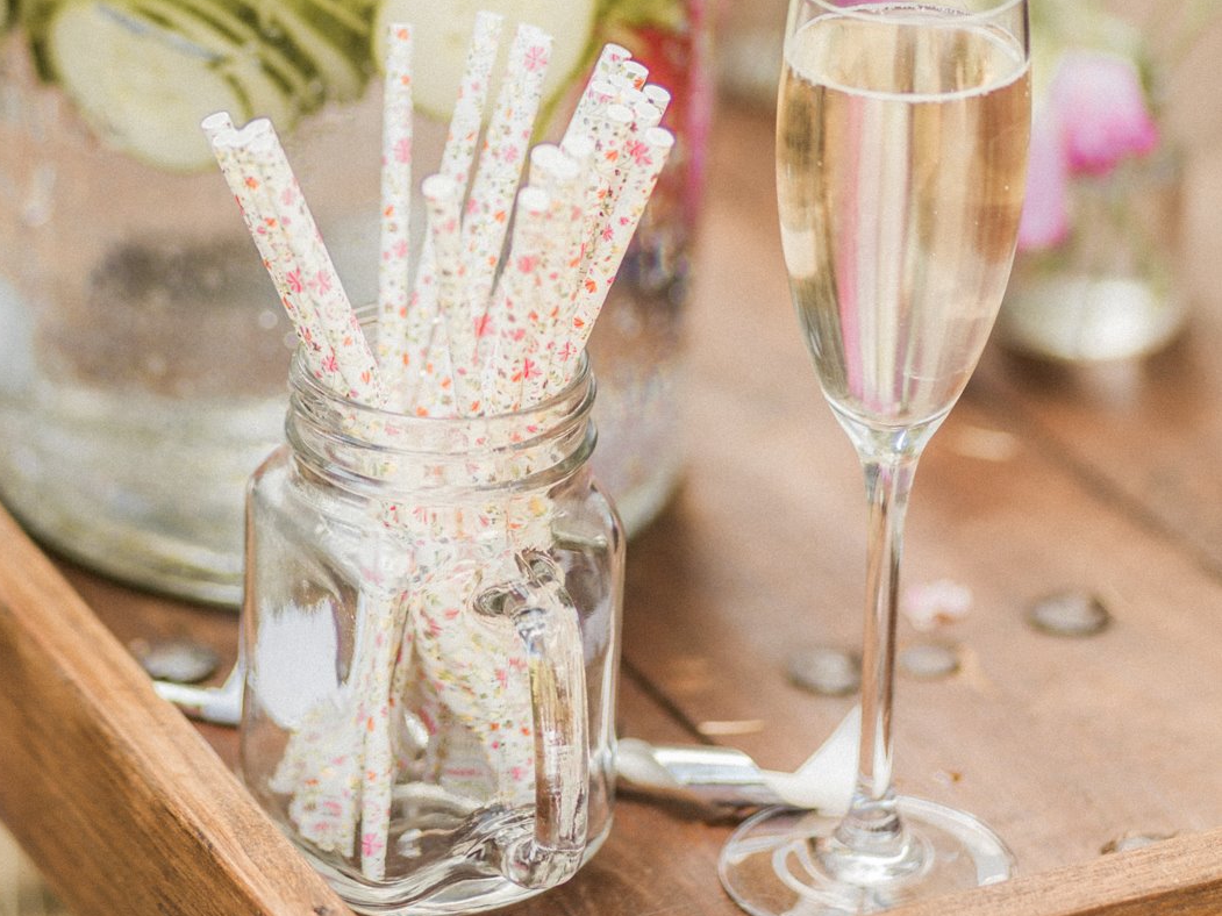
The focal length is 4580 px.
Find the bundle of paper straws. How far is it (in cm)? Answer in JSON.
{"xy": [450, 366], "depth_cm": 97.3}
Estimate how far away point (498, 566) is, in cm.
97.6
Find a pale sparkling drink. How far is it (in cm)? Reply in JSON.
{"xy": [892, 341], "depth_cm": 95.2}
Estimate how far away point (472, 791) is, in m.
0.994
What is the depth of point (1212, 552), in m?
1.160
